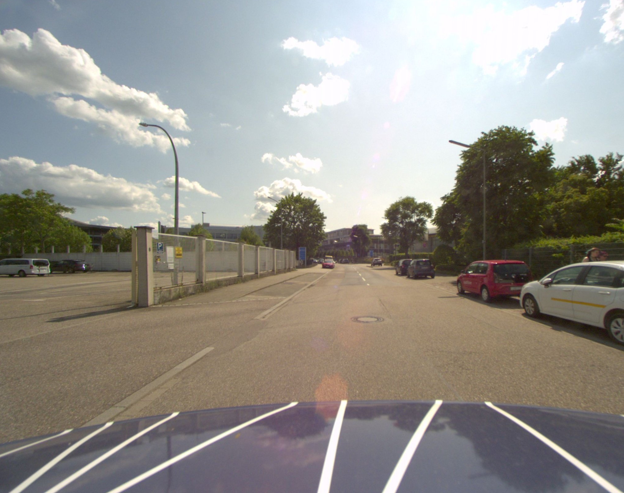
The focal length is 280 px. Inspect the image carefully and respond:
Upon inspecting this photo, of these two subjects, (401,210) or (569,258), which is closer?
(569,258)

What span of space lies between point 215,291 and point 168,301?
11.1 feet

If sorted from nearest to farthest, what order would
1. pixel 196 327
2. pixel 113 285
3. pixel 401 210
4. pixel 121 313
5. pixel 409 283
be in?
pixel 196 327, pixel 121 313, pixel 409 283, pixel 113 285, pixel 401 210

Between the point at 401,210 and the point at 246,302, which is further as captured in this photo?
the point at 401,210

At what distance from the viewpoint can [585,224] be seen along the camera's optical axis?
16.9 metres

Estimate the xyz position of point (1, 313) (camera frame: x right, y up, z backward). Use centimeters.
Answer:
(-952, -213, -986)

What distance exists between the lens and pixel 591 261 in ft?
24.6

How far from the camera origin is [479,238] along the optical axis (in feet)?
66.6

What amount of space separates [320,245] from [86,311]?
38.6 meters

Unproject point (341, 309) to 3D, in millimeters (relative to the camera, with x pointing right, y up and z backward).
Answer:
(1039, -2117, -9231)

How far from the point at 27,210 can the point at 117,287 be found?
1493 inches

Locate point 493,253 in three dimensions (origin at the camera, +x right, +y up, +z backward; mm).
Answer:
(12342, -437, -17646)

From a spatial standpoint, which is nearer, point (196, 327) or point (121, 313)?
point (196, 327)

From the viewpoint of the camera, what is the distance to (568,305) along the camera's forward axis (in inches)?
214

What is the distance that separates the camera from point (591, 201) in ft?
54.4

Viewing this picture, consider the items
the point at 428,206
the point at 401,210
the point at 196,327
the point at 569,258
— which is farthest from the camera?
the point at 401,210

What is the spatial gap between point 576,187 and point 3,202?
66501mm

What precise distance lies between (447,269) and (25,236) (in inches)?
2398

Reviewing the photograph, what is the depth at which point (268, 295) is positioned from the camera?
12963 millimetres

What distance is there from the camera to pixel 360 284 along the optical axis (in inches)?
680

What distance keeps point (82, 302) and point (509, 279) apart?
15.7 m

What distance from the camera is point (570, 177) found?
71.5 ft

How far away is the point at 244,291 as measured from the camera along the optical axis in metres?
14.0
